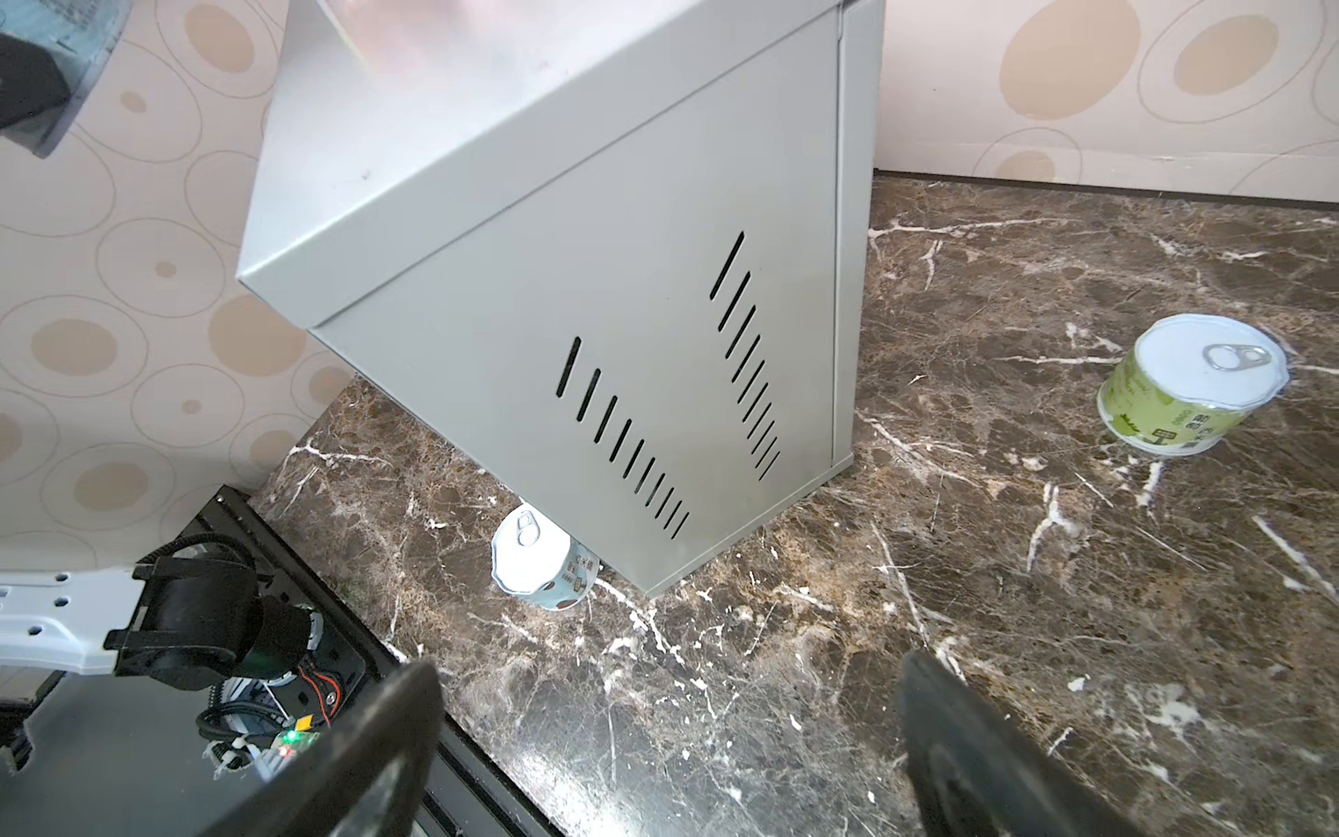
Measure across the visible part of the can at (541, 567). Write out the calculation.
Physical size ≈ 9.2 cm
Endpoints: (495, 531), (582, 598)
Apparent size = √((582 − 495)² + (598 − 531)²) = 110 px
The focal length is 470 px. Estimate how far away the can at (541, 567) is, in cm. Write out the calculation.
Depth = focal length × physical size / apparent size = 470 × 9.2 / 110 = 39.3 cm
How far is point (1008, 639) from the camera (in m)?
0.321
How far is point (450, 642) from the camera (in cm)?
43.8
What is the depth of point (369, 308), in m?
0.140
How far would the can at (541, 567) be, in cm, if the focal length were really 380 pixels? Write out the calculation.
Depth = focal length × physical size / apparent size = 380 × 9.2 / 110 = 31.8 cm
